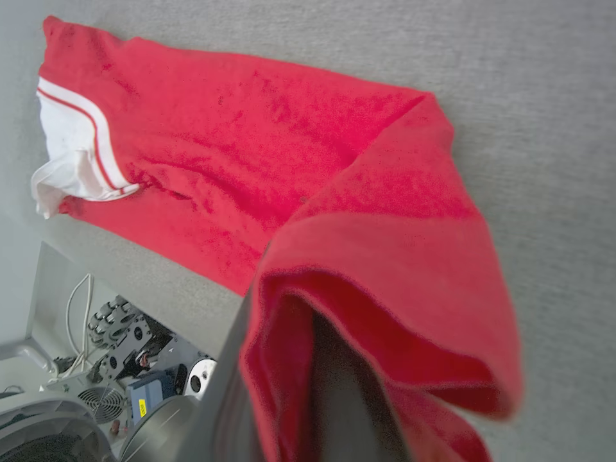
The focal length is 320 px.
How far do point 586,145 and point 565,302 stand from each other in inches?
2.59

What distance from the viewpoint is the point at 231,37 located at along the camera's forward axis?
20.9 cm

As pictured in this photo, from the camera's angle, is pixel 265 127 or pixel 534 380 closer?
pixel 534 380

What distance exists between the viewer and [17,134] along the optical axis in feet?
1.287

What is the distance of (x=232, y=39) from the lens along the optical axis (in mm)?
209

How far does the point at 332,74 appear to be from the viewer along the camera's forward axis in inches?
6.87

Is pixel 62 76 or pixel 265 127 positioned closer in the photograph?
pixel 265 127

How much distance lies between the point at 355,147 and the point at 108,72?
0.763ft

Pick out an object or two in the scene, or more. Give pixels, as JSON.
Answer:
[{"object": "bunched red cloth", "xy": [386, 301]}]

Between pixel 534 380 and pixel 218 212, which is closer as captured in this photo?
pixel 534 380

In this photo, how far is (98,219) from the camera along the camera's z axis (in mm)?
282

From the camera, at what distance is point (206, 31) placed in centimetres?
22.0

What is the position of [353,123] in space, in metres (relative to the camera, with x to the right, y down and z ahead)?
(0.024, -0.059, 0.171)

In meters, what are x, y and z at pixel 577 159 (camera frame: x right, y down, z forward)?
(0.111, -0.030, 0.132)

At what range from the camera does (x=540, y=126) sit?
5.39 inches

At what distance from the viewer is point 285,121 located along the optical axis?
192 mm

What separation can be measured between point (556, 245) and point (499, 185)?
3.4 centimetres

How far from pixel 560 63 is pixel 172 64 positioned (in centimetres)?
23.8
